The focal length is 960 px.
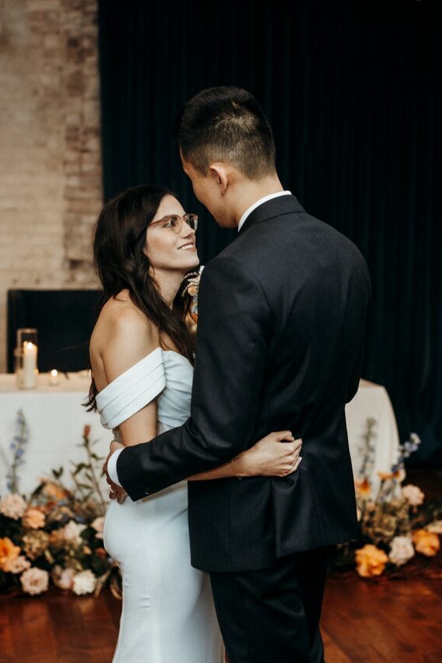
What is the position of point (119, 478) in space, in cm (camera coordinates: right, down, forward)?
(-21, 30, 194)

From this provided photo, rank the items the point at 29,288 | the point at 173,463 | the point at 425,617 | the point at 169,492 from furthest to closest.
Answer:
1. the point at 29,288
2. the point at 425,617
3. the point at 169,492
4. the point at 173,463

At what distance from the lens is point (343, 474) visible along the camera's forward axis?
201cm

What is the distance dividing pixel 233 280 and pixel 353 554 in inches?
106

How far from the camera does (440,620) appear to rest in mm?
3649

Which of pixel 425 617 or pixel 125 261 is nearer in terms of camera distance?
pixel 125 261

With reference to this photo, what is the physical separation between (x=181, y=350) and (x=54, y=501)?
2.13 m

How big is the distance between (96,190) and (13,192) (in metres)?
0.55

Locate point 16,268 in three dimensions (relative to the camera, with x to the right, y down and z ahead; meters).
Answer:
(-1.36, -0.42, 6.36)

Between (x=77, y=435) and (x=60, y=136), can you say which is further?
(x=60, y=136)

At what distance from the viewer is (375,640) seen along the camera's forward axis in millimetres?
3452

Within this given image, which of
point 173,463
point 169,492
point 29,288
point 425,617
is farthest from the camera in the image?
point 29,288

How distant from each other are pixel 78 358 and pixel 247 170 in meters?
3.71

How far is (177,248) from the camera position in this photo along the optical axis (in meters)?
2.23

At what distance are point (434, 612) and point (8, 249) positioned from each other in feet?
12.5

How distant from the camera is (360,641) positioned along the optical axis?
344cm

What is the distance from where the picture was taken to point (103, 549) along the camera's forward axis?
13.1 ft

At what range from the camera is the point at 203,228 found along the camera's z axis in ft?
20.9

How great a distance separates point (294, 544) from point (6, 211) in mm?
4873

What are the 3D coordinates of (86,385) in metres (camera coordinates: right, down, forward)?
(-0.61, 0.25, 4.36)

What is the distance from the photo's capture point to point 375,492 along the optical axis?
4.46 meters

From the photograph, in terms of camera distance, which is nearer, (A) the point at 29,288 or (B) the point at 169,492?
(B) the point at 169,492

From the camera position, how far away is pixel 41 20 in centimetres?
629
